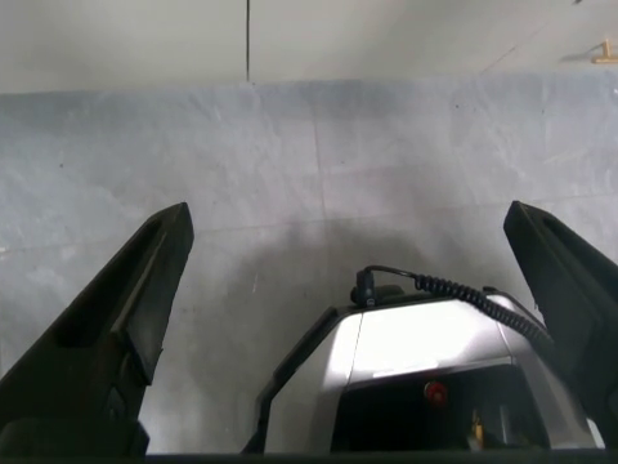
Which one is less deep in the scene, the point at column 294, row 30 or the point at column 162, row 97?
That would be the point at column 294, row 30.
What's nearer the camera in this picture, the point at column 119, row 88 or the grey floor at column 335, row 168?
That's the point at column 119, row 88.
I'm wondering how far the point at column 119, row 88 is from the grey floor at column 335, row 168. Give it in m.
Straight line: 0.373m.
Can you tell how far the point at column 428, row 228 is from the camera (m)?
I'd say 0.806m.
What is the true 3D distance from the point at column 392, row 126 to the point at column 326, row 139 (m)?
About 0.132m.
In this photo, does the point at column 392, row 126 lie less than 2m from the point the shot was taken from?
Yes.
